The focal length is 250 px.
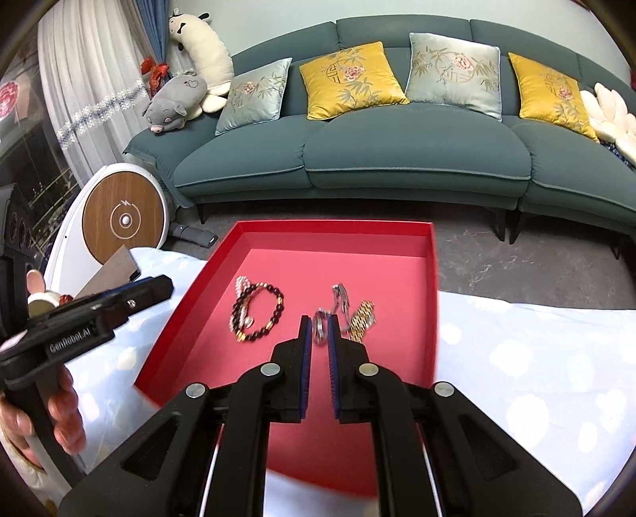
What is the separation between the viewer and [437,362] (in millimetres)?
176

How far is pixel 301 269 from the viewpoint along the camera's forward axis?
291 millimetres

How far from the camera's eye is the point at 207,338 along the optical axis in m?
0.243

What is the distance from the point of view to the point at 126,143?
1.001m

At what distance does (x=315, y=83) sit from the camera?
872 mm

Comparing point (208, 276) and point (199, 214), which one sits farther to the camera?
point (199, 214)

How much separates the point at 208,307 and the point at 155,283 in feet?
0.426

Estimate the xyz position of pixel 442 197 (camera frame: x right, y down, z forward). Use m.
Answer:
(0.371, -0.180, 0.651)

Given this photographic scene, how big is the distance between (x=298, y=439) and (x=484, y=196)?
2.448 feet

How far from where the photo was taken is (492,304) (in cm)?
19.6

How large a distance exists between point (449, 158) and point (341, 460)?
2.207ft

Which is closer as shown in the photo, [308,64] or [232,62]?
[308,64]

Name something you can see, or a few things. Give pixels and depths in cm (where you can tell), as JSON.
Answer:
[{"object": "gold watch", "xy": [361, 315], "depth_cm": 21.7}, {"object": "dark bead bracelet", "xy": [258, 313]}, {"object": "red tray", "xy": [431, 278]}, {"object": "pearl bracelet", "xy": [240, 284]}, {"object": "silver watch", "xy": [338, 300], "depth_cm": 24.5}]

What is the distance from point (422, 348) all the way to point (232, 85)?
1484mm

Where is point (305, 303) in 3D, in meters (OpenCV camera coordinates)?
(-0.013, 0.048, 0.255)

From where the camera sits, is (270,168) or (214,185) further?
(214,185)

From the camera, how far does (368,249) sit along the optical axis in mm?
278

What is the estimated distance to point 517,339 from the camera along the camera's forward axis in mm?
161
